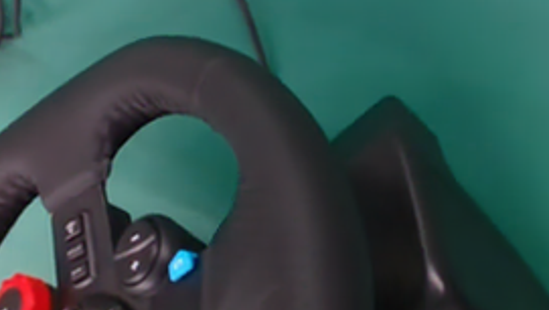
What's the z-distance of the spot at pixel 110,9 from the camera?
roughly 19.1 inches
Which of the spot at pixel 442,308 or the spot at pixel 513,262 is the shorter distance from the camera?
the spot at pixel 442,308
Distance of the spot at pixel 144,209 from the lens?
roughly 20.1 inches
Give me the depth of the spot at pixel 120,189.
roughly 20.2 inches
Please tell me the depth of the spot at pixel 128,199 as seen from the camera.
roughly 20.2 inches
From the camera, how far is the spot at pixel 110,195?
roughly 20.3 inches
